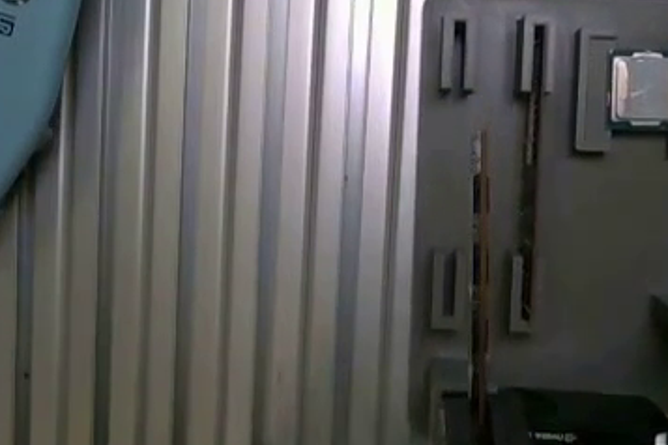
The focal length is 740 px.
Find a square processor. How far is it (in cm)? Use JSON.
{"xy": [644, 77], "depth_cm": 34.0}
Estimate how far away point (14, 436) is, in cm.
36.6
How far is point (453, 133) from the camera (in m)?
0.353
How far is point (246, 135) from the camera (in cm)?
35.6
